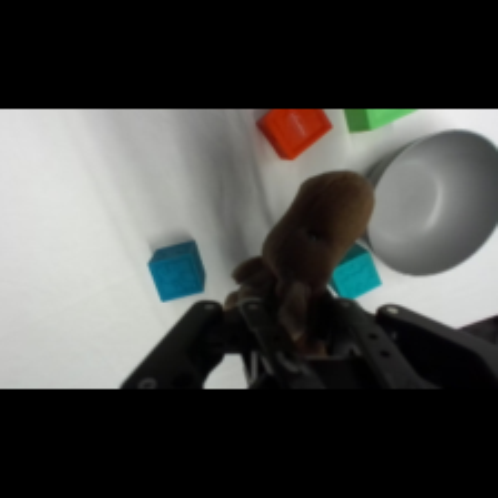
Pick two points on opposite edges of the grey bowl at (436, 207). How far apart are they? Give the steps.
True span ≈ 17.1 cm
Edges: (432, 136), (432, 274)
Span in pixels = 274 − 136 = 138 px
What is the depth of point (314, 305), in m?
0.131
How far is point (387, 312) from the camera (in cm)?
11.4
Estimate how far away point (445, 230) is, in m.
0.371
